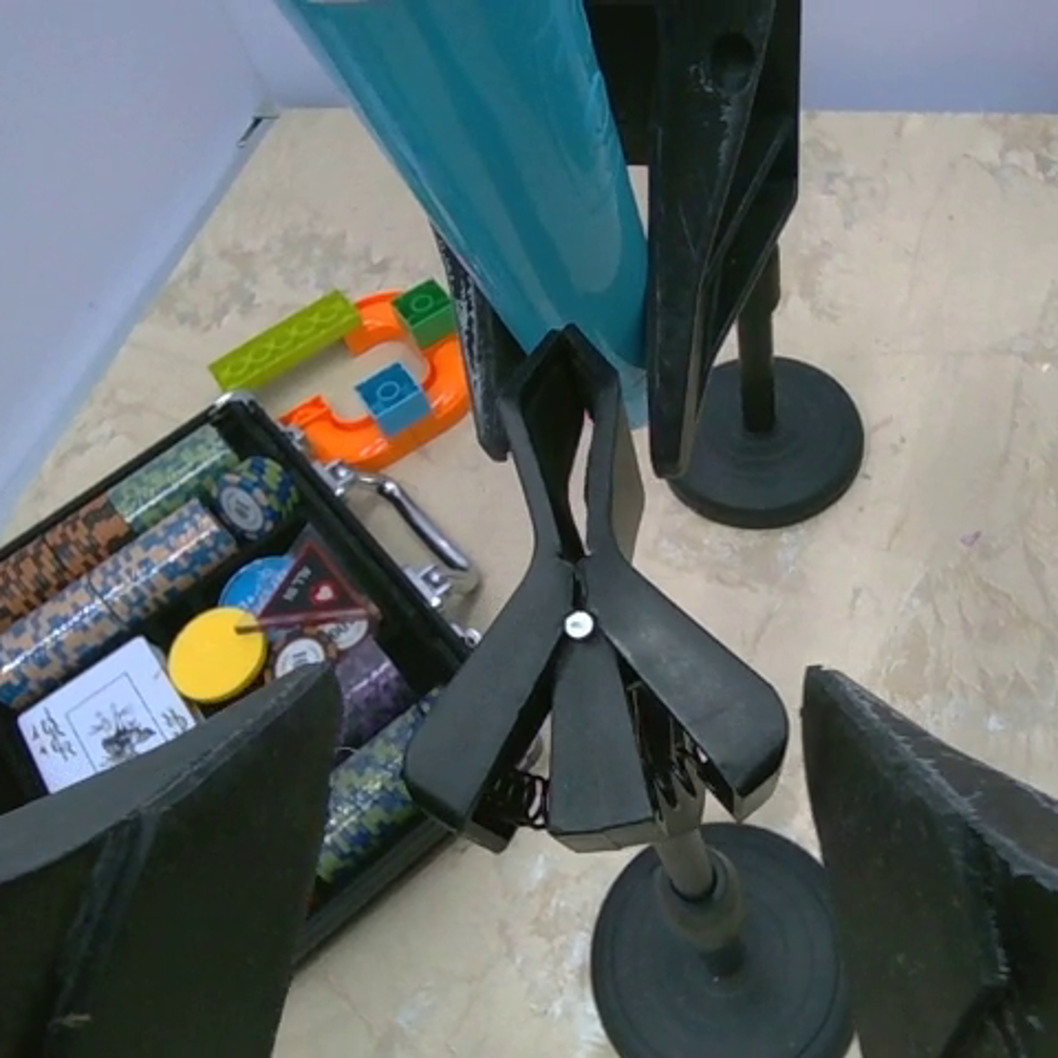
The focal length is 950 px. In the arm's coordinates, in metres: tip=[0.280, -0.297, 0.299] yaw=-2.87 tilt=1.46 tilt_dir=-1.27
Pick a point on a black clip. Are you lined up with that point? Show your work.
Black clip: pixel (596, 655)
Going straight down, the gripper lands at: (569, 692)
Offset right in the image ≈ 0.008 m
Offset up in the image ≈ -0.005 m, after correcting for the viewing angle (in raw pixels, the point is above the landing spot)
Image right, in the arm's axes = (cos(yaw), sin(yaw)) = (cos(-2.87), sin(-2.87)) = (-0.963, -0.268)
Image up, in the arm's axes = (-sin(yaw), cos(yaw)) = (0.268, -0.963)
Move = offset right × image right + offset up × image up = 0.008 × (-0.963, -0.268) + (-0.005) × (0.268, -0.963) = (-0.009, 0.003) m
New position = tip + move = (0.280, -0.297) + (-0.009, 0.003) = (0.271, -0.294) m
Distance to move = √((-0.009)² + 0.003²) = 0.009 m
Lined up (within 0.02 m)? 0.009 < 0.02, so yes
